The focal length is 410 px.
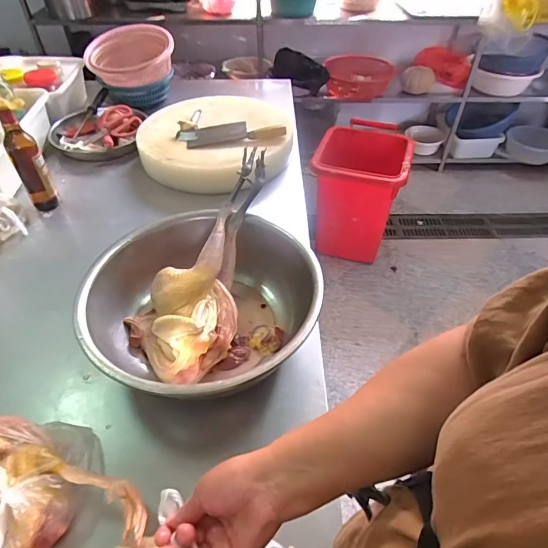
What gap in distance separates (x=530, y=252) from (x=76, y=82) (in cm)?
204.1

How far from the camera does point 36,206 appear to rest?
1.002 metres

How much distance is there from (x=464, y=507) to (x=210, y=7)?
2448mm

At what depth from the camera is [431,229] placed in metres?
2.123

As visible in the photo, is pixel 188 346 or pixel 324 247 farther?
pixel 324 247

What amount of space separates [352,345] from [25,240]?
1.189m

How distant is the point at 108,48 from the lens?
1324 millimetres

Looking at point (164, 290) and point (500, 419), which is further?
point (164, 290)

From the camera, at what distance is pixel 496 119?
210.0cm

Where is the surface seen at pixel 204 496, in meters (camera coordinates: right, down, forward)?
(-0.060, 0.193, 0.353)

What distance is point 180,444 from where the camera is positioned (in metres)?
0.675

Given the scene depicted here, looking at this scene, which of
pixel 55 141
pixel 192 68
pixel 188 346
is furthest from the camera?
pixel 192 68

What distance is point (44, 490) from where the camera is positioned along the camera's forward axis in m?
0.500

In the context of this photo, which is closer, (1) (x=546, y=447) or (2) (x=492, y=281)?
(1) (x=546, y=447)

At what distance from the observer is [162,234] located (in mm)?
756

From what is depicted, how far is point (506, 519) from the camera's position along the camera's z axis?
0.185 meters

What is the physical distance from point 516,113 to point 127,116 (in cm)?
188.9

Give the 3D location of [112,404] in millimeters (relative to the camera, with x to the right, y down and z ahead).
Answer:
(-254, 206, 641)

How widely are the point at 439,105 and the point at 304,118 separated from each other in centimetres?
72.1

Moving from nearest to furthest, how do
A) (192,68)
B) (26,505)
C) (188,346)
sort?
(26,505) < (188,346) < (192,68)

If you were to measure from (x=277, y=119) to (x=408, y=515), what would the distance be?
111.6 centimetres

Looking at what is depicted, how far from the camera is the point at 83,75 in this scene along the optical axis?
1.434m

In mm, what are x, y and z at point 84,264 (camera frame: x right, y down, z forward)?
(-419, -20, 903)
